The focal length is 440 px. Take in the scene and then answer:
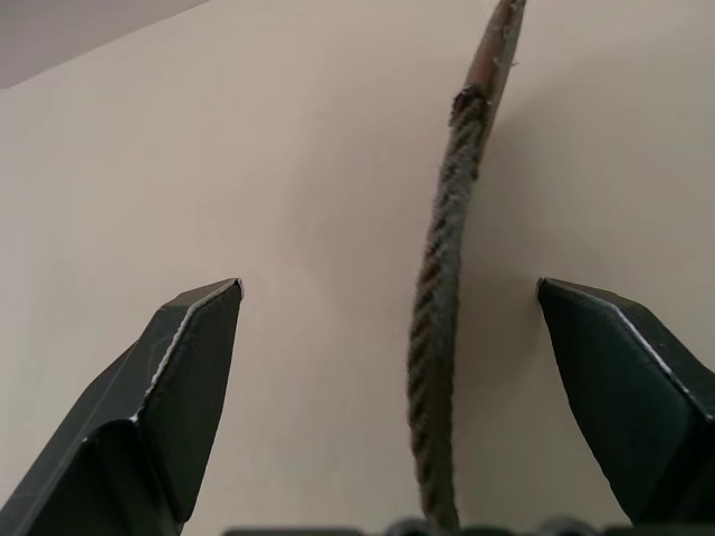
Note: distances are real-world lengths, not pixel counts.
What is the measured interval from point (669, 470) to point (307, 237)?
91 millimetres

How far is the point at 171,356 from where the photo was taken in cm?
6.4

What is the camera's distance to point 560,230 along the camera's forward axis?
101 millimetres

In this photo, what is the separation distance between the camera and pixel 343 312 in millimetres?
106

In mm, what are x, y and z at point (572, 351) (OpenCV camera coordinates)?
(42, 17, 83)

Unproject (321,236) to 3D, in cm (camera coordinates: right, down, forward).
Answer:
(-0.9, -0.7, 11.9)

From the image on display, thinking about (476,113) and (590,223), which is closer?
(476,113)

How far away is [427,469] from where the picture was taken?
0.07m

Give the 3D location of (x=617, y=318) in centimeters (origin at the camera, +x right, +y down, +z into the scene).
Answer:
(4.4, 1.0, 7.2)

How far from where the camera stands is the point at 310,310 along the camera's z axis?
109 mm

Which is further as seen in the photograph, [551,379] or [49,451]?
[551,379]

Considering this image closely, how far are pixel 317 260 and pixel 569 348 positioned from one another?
0.06m

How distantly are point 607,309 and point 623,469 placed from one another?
26 mm

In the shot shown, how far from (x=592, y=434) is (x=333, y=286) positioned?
64 millimetres

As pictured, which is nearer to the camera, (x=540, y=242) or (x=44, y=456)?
(x=44, y=456)

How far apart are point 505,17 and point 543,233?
0.05 meters

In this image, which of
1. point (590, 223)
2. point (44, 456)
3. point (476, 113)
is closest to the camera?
point (44, 456)

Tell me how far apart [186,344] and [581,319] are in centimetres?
7.0

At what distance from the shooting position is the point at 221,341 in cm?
8.1

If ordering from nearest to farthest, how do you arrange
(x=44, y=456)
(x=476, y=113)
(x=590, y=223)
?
(x=44, y=456)
(x=476, y=113)
(x=590, y=223)

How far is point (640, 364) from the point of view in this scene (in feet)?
0.22

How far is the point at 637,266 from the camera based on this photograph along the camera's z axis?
0.10 metres

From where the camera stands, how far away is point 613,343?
0.07m
